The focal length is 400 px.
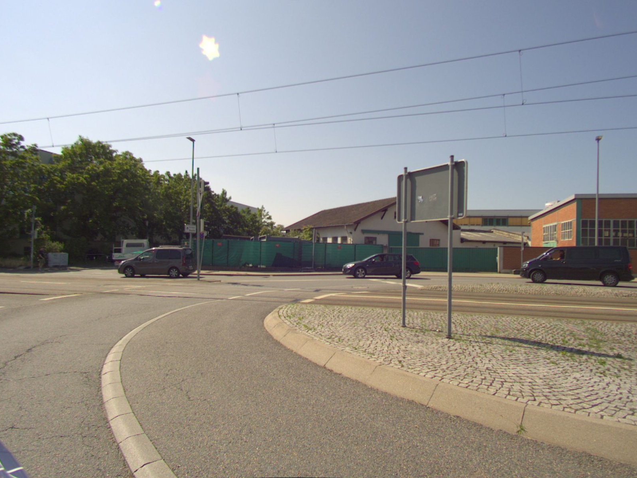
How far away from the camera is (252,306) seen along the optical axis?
11.5 metres

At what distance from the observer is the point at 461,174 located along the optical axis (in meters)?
6.07

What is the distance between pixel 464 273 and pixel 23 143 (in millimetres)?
37179

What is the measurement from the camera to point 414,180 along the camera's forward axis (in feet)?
22.9

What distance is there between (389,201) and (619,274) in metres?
26.9

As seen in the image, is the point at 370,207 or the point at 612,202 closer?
the point at 612,202

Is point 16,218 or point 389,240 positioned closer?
point 16,218

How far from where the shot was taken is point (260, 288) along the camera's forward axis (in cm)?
1729

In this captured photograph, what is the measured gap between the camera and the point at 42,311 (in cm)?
963

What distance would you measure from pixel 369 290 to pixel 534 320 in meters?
8.18

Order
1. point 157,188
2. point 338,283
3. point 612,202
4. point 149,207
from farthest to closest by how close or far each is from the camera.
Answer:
point 157,188 → point 149,207 → point 612,202 → point 338,283

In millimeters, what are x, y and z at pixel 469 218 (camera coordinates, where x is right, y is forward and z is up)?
(2221, 5971, 298)

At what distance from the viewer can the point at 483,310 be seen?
11.8 m

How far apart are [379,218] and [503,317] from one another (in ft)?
105

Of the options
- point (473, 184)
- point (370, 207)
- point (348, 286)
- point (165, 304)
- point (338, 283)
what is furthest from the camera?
point (370, 207)

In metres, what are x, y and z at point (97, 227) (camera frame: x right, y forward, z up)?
(-20.10, 35.07, 1.04)

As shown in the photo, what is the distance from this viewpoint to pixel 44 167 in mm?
33590

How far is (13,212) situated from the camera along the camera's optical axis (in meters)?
30.6

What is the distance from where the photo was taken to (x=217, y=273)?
27.6 m

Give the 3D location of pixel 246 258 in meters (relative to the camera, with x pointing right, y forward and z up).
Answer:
(-5.05, 27.64, -1.32)

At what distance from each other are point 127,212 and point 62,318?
34233 millimetres

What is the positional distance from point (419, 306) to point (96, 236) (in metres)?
35.7
